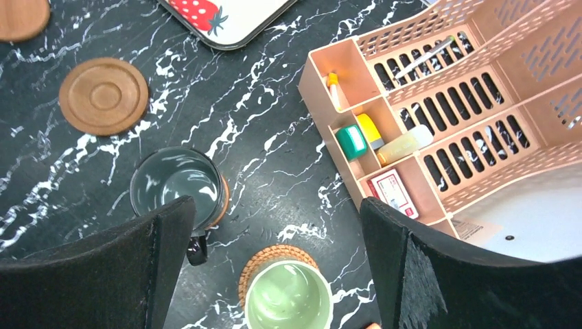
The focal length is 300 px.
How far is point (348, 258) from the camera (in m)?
0.400
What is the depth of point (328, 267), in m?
0.394
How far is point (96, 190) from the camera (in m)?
0.375
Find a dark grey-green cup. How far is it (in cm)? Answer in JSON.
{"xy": [176, 173], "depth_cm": 37.2}
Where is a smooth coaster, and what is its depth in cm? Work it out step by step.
Location: (103, 94)
Edges: (59, 96), (148, 96)
Size in the image = 148 - 59 = 89 px
Physical size: about 11.0 cm
Depth = focal length * physical size / size in the image = 300 * 11.0 / 89 = 37.1 cm
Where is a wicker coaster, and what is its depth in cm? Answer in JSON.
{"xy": [281, 250], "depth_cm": 38.6}
